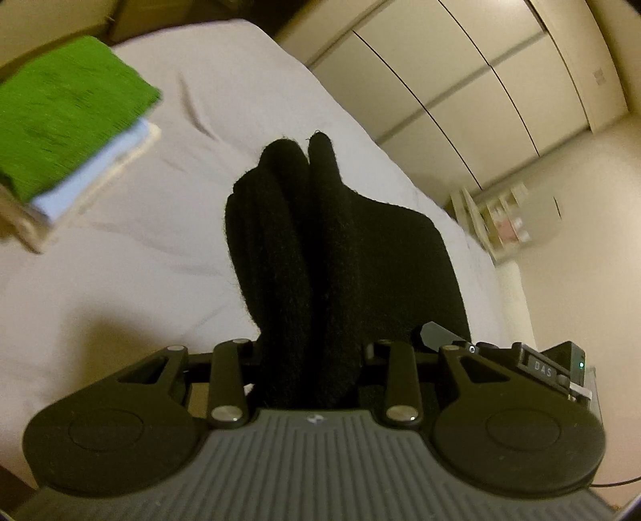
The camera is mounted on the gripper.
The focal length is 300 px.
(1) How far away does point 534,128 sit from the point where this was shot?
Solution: It's 68.1 in away.
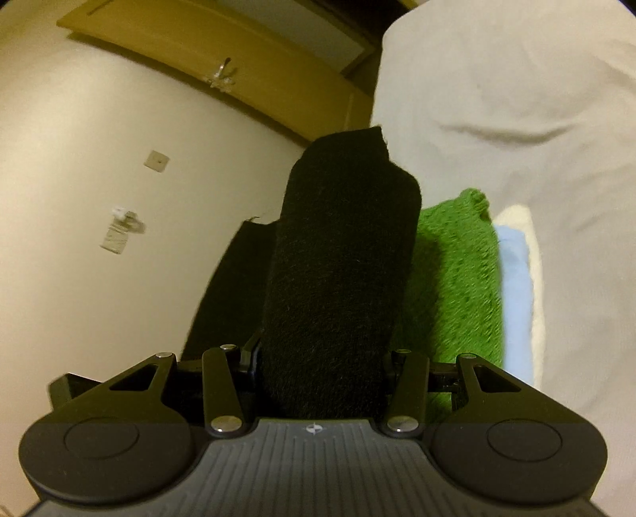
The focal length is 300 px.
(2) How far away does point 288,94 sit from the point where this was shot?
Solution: It's 56.8 in away.
